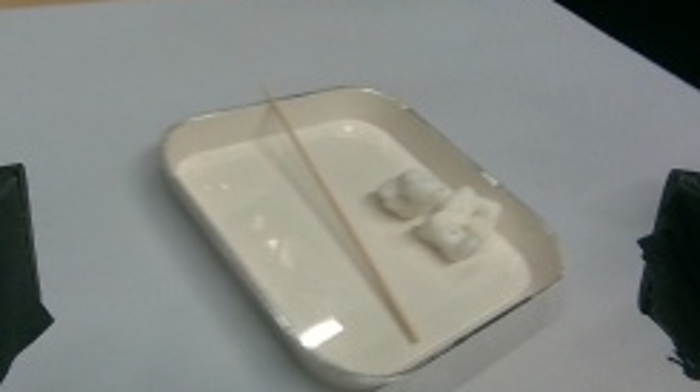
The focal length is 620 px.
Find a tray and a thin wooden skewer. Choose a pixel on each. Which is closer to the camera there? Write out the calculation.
Tray: at (244, 181), depth ≈ 28.9 cm
Thin wooden skewer: at (298, 144), depth ≈ 31.8 cm
Comparison: 28.9 < 31.8
Answer: tray
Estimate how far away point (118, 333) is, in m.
0.216
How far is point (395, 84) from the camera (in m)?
0.397
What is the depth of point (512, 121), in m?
0.400
